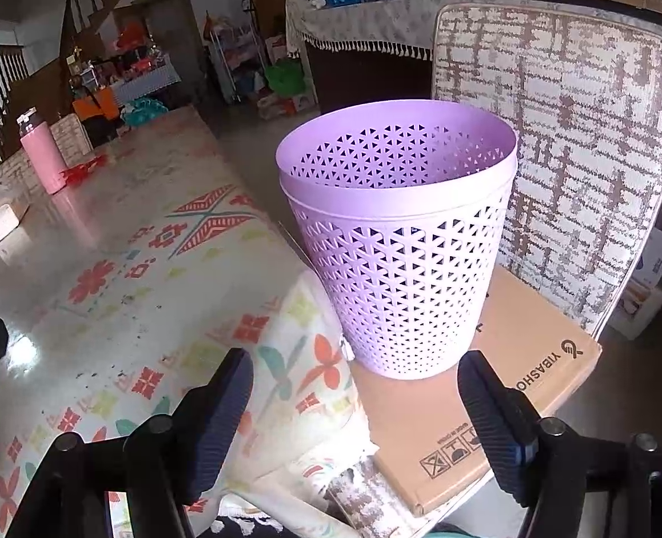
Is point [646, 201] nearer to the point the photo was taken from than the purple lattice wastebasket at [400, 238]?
no

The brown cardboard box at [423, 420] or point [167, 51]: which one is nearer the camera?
brown cardboard box at [423, 420]

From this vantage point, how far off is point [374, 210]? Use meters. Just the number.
0.217

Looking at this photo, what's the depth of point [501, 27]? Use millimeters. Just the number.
370

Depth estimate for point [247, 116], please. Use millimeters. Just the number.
3204

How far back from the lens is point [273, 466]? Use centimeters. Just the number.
14.7

